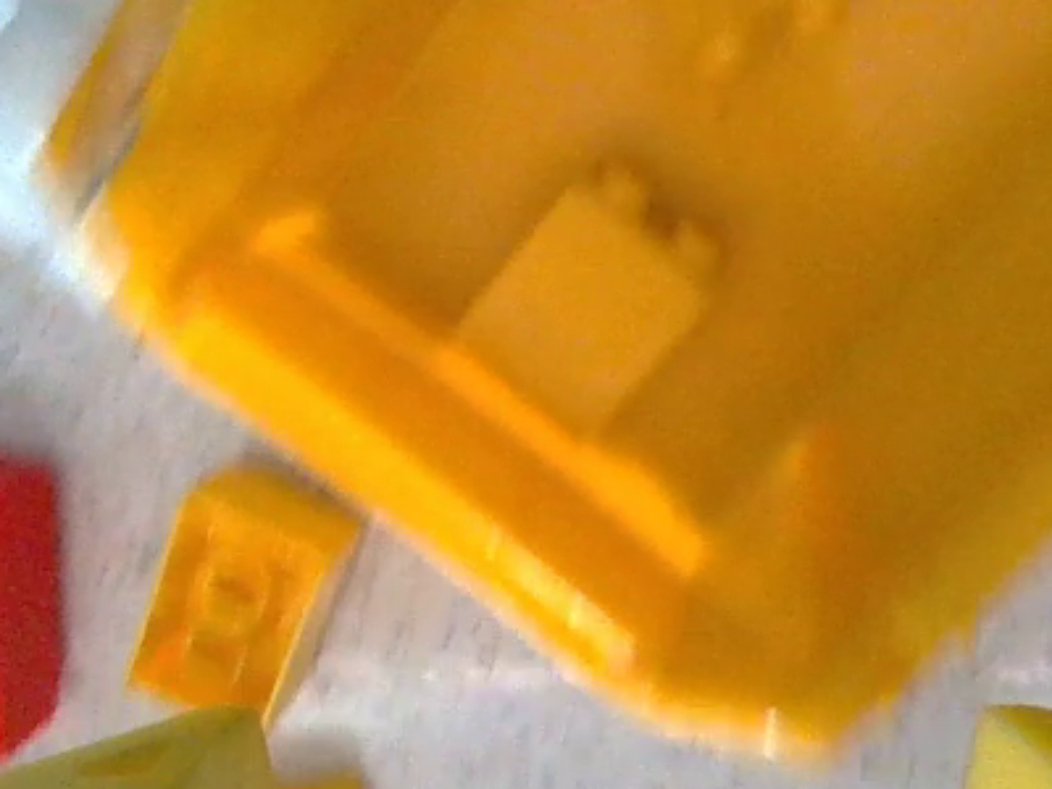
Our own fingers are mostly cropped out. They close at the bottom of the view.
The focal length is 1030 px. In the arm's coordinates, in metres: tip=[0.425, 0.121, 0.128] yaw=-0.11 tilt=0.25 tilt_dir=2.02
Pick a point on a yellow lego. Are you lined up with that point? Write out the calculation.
Yellow lego: pixel (256, 550)
Spot straight below the gripper: (688, 419)
Gap right in the image ≈ -0.082 m
Gap up in the image ≈ -0.024 m
Image right, in the arm's axes = (cos(yaw), sin(yaw)) = (cos(-0.11), sin(-0.11)) = (0.994, -0.110)
Image up, in the arm's axes = (-sin(yaw), cos(yaw)) = (0.110, 0.994)
Move = gap right × image right + gap up × image up = -0.082 × (0.994, -0.110) + (-0.024) × (0.110, 0.994) = (-0.084, -0.015) m
Target = tip + move = (0.425, 0.121) + (-0.084, -0.015) = (0.341, 0.106) m
Distance to move = √((-0.084)² + (-0.015)²) = 0.085 m
Lined up (within 0.02 m)? 0.085 ≥ 0.02, so no
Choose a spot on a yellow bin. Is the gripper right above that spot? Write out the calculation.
Yellow bin: pixel (716, 169)
Spot straight below the gripper: (688, 419)
Gap right in the image ≈ 0.005 m
Gap up in the image ≈ 0.047 m
Image right, in the arm's axes = (cos(yaw), sin(yaw)) = (cos(-0.11), sin(-0.11)) = (0.994, -0.110)
Image up, in the arm's axes = (-sin(yaw), cos(yaw)) = (0.110, 0.994)
Move = gap right × image right + gap up × image up = 0.005 × (0.994, -0.110) + 0.047 × (0.110, 0.994) = (0.010, 0.046) m
Target = tip + move = (0.425, 0.121) + (0.010, 0.046) = (0.435, 0.167) m
Distance to move = √(0.010² + 0.046²) = 0.047 m
Lined up (within 0.02 m)? 0.047 ≥ 0.02, so no
